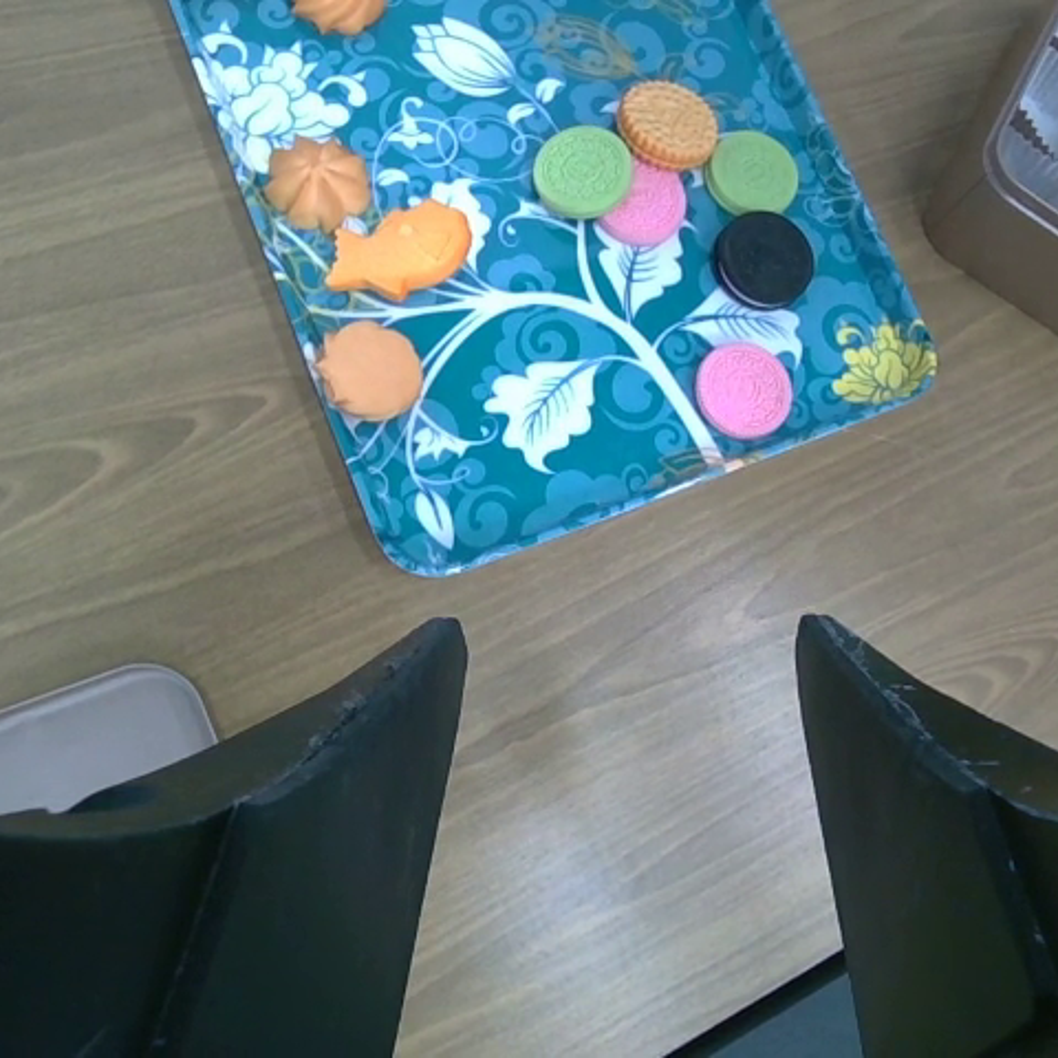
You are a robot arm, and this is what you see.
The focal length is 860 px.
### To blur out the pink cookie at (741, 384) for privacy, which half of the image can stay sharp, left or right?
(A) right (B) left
(B) left

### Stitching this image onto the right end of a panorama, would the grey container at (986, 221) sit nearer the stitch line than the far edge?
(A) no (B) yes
(A) no

